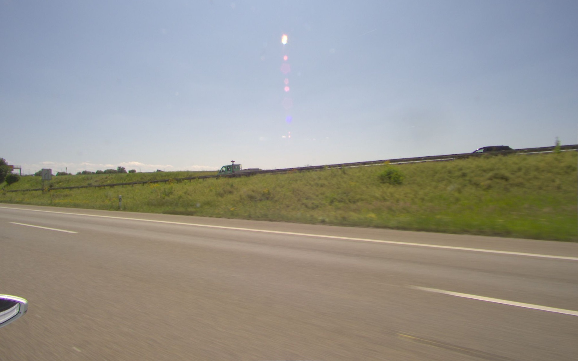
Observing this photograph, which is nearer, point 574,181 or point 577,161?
point 574,181

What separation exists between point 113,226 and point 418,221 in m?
12.1

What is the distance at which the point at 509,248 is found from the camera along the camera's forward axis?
25.5 feet

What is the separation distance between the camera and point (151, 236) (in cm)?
948

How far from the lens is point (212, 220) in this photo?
14659mm

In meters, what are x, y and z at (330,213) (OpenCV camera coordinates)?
(2.14, 1.36, 15.50)

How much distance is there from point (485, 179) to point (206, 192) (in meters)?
22.2

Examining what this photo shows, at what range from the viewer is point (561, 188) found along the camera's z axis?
15.5 metres

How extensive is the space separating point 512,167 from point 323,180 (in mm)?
12410

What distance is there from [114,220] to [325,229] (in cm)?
1027

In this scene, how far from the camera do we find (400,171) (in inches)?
848

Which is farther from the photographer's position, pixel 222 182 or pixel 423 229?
pixel 222 182

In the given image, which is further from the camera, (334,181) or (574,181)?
(334,181)

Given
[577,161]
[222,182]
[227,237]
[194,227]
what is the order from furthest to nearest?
1. [222,182]
2. [577,161]
3. [194,227]
4. [227,237]

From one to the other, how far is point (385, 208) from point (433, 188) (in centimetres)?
558

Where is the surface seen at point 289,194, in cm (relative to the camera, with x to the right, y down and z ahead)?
(-3, 60, 2276)

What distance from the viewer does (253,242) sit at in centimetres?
854

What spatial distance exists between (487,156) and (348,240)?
18369 mm

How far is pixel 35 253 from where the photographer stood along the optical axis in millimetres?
6876

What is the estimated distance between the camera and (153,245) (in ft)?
26.1

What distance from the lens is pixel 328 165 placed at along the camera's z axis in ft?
90.1

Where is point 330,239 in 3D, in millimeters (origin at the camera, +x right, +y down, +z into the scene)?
(1267, 1577, 9043)

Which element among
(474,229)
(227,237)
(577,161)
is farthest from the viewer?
(577,161)
